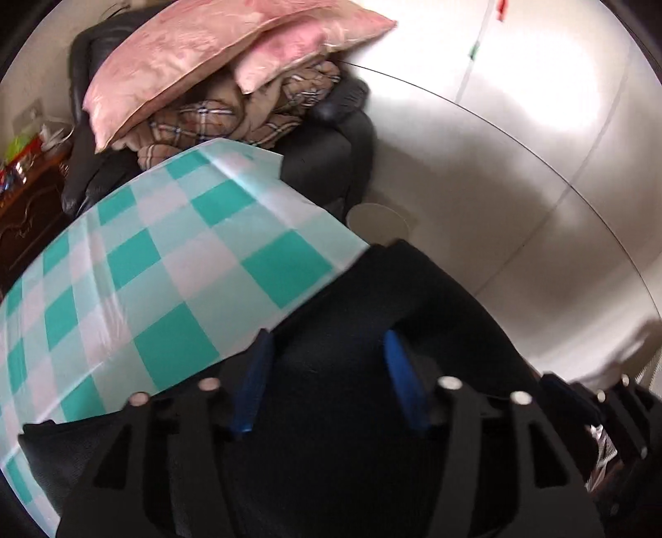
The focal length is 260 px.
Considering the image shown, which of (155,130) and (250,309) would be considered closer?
(250,309)

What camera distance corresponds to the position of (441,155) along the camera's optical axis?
2.190 ft

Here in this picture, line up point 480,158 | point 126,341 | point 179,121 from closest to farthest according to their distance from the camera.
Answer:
1. point 126,341
2. point 179,121
3. point 480,158

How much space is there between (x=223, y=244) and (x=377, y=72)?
0.761 meters

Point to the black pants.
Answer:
(372, 306)

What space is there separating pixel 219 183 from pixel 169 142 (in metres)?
0.257

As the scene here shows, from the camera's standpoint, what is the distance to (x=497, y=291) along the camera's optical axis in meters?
0.798

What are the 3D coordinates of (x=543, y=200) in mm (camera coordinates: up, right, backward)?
(201, 600, -509)

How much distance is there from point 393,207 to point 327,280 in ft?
2.617

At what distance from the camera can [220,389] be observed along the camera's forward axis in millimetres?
73

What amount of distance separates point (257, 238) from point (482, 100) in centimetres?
68.3

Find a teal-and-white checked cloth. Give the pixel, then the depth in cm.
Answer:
(165, 248), 19.6 cm

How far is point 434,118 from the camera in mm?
604

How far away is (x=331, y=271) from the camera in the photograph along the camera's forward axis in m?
0.200

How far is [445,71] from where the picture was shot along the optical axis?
48.1 centimetres

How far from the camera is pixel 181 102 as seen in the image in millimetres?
382

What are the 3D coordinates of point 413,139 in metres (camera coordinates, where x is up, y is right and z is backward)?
(0.416, 0.261, -0.694)

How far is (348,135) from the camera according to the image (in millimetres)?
669

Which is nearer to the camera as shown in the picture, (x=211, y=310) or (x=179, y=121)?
(x=211, y=310)
